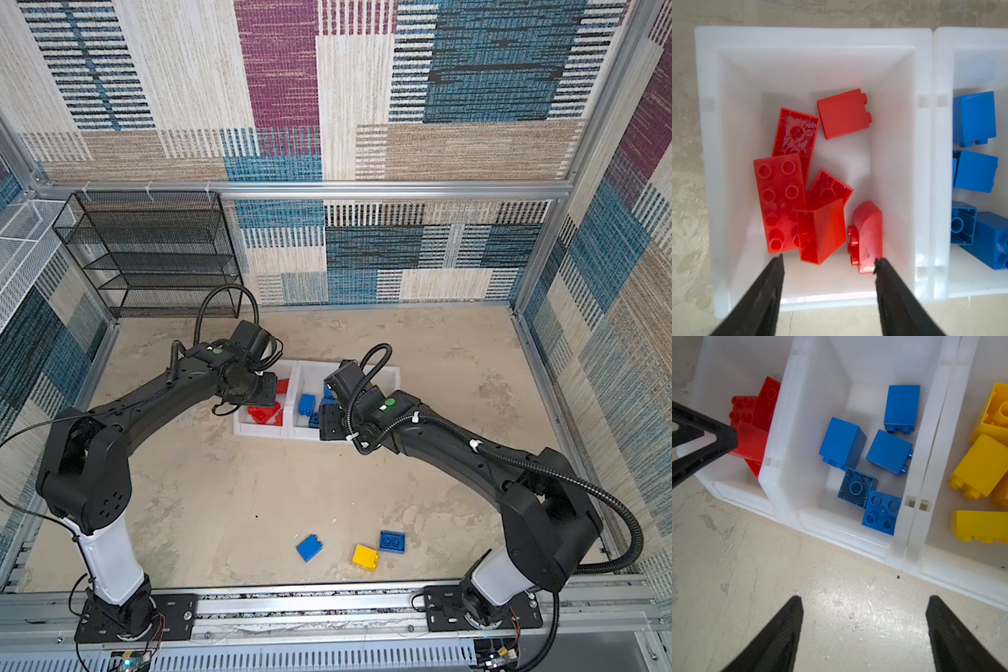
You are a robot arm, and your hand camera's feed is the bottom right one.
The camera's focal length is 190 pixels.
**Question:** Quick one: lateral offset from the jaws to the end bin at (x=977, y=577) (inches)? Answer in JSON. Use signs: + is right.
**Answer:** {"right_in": 3.4}

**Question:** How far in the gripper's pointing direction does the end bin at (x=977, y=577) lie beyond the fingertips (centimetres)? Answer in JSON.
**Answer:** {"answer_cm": 4.1}

